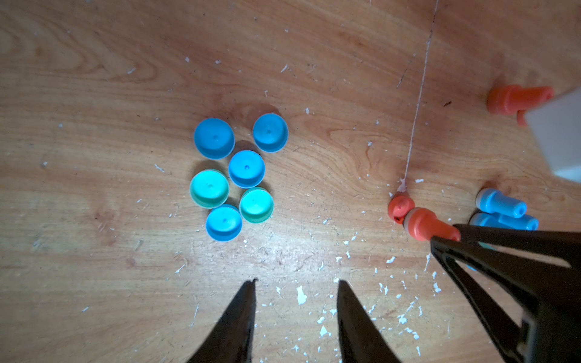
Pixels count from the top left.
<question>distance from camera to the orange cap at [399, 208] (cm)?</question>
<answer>19.6 cm, roughly.</answer>
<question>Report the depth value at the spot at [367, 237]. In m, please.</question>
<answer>Approximately 0.204 m.</answer>
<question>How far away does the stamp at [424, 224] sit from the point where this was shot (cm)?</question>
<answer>Its depth is about 17.6 cm.</answer>
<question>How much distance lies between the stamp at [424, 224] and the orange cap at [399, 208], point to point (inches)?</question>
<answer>Around 1.0 in.</answer>
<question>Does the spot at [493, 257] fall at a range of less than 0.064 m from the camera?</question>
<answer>No</answer>
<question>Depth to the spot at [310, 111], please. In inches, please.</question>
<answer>6.3 in.</answer>
